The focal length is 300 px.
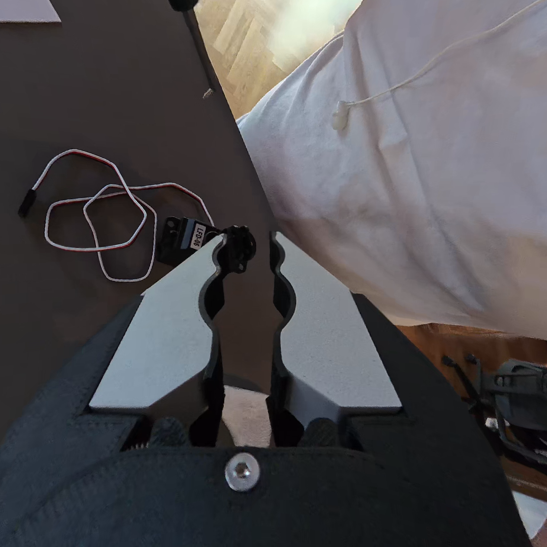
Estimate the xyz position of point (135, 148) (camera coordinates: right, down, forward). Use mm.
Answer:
(-93, -83, 190)

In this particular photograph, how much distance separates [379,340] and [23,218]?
179mm

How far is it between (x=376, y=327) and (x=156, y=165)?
17.9cm

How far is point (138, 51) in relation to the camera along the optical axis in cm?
20.3

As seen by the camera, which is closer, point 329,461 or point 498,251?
point 329,461

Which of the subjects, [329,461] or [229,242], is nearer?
[329,461]

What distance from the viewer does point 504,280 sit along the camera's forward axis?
20.8cm

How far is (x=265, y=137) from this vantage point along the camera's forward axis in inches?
11.06

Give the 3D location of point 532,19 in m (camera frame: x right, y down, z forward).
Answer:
(0.138, -0.137, 0.168)

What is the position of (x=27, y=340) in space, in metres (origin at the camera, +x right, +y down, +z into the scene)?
(-0.124, 0.033, 0.142)

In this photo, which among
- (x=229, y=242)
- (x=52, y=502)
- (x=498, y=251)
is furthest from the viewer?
(x=498, y=251)

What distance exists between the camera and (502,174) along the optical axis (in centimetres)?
18.7

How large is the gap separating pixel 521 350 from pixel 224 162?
127.04 inches

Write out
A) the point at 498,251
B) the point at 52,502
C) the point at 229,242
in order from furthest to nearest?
1. the point at 498,251
2. the point at 229,242
3. the point at 52,502

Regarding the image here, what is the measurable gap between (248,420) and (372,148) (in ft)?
0.689

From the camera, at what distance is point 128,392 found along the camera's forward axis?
6.5cm

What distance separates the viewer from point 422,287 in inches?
10.01

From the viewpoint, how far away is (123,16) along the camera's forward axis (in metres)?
0.200

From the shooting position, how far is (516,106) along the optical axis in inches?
7.00

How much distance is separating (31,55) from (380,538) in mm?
257

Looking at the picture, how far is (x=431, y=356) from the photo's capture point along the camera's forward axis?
7.628 ft

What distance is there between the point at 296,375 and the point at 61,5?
263 millimetres
